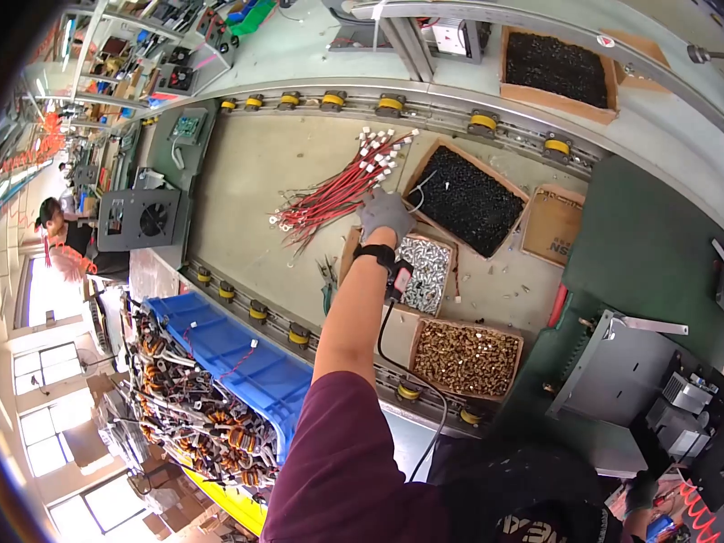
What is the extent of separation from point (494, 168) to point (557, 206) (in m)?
0.14

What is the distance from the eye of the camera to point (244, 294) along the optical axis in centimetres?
78.4

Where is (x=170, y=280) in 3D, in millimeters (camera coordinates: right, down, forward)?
(-733, 28, 878)

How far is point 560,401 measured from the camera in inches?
12.88

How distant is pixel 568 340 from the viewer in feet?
1.23

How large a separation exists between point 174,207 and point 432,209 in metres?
0.85

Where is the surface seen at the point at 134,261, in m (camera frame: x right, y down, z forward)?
(-1.239, -0.059, 1.123)

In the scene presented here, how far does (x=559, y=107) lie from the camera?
31.5 cm

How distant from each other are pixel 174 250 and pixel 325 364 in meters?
0.87

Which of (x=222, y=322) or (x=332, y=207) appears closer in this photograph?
(x=332, y=207)

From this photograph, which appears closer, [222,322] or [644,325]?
[644,325]

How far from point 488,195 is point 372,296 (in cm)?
29.5

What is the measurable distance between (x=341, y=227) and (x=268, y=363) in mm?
353

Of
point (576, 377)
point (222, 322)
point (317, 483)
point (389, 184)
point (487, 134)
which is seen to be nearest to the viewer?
point (317, 483)

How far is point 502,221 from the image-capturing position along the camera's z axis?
1.518ft

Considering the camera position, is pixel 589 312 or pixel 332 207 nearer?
pixel 589 312

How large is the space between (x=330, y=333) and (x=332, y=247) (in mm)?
341

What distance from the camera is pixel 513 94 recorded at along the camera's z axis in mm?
344

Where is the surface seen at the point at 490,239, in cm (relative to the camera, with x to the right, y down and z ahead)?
(23.9, -6.1, 47.9)

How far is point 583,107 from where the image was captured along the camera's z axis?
28.7 cm

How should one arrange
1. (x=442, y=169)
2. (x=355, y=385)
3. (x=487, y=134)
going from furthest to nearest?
(x=442, y=169) → (x=487, y=134) → (x=355, y=385)

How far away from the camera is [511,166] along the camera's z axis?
446 millimetres

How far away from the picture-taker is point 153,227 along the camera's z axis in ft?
2.45
